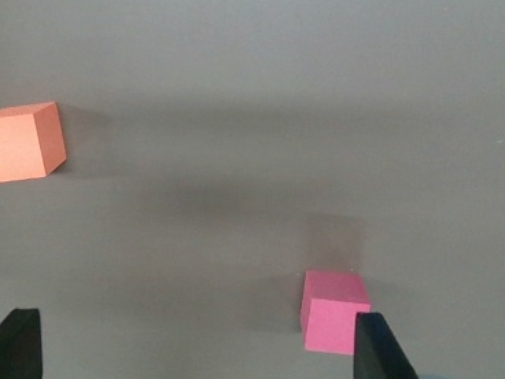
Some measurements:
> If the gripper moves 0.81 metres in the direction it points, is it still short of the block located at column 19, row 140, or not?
no
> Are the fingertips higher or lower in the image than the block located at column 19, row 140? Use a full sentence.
In the image, the fingertips appear lower than the block located at column 19, row 140.
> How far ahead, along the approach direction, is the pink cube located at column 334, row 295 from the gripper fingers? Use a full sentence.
The approach depth from the fingertips to the pink cube located at column 334, row 295 is about 0.358 metres.
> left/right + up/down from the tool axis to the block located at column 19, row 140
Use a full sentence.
To aim the arm at the block located at column 19, row 140, jog it 0.190 metres to the left and 0.016 metres up.
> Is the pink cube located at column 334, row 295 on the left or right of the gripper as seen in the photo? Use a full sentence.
Aligning the TCP with the pink cube located at column 334, row 295 requires a shift to the right.
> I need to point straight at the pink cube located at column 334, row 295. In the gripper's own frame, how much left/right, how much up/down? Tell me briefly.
Move 0.111 metres to the right and 0.144 metres down.
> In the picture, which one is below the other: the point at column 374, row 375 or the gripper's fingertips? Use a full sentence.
In the picture, the point at column 374, row 375 is below the gripper's fingertips.
